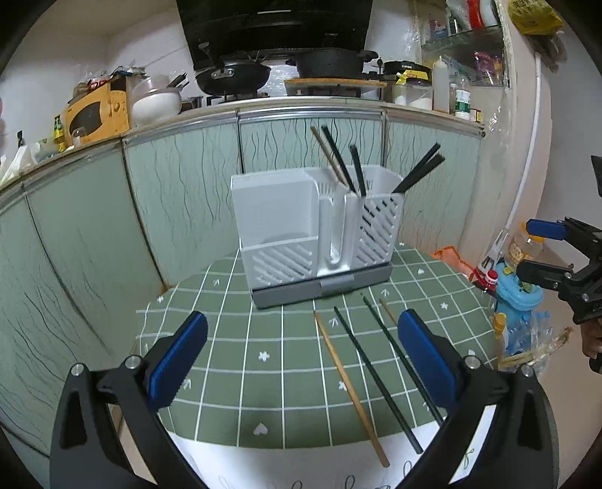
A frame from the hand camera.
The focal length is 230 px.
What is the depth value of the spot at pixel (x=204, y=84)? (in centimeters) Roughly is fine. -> 69 cm
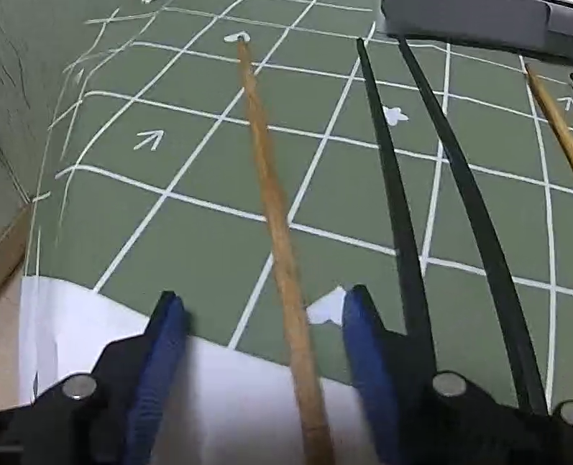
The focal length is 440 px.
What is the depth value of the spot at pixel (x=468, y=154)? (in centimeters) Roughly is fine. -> 18 cm
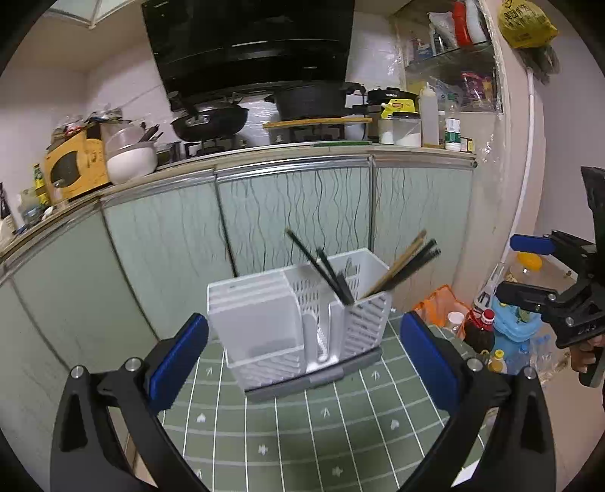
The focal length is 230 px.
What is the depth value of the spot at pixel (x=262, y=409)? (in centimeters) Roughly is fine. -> 30 cm
